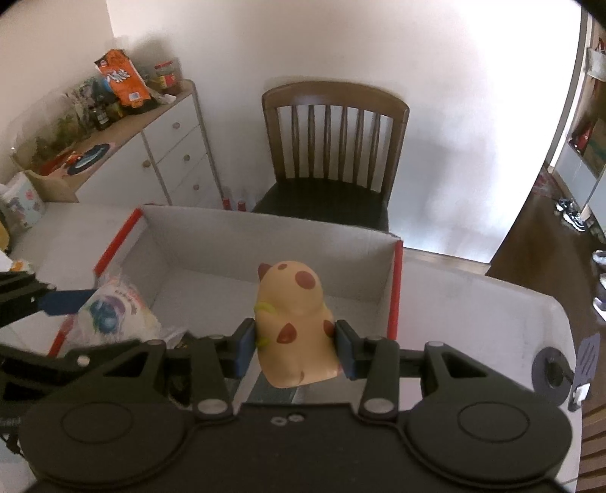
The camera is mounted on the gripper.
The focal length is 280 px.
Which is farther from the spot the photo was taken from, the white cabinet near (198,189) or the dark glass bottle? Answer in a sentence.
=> My answer is the white cabinet.
